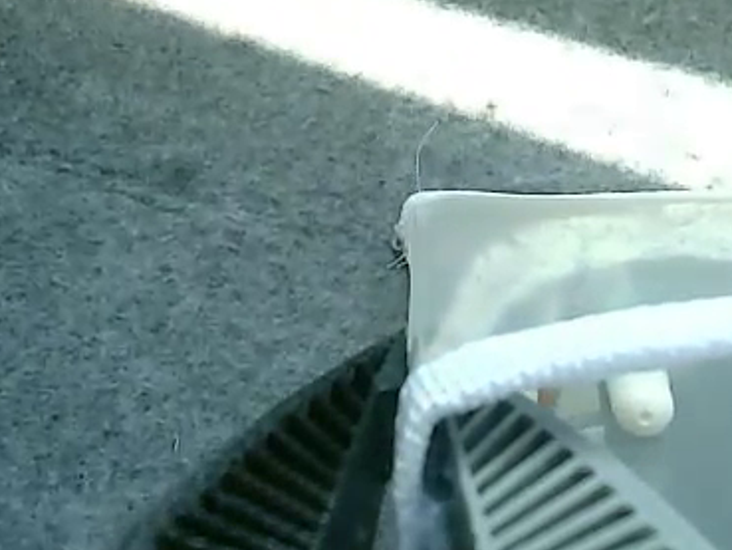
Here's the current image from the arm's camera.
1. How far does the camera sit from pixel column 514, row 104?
31.0 centimetres.
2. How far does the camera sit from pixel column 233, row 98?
31.4 centimetres.
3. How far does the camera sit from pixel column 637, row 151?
30.5 centimetres.
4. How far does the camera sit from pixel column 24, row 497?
29.1 centimetres.
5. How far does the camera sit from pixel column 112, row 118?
31.4 centimetres.
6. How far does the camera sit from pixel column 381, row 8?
31.9 centimetres.
